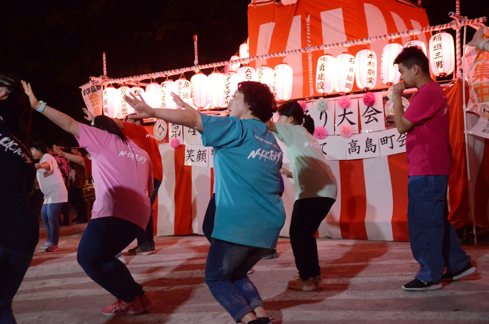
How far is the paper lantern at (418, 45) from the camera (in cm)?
640.6
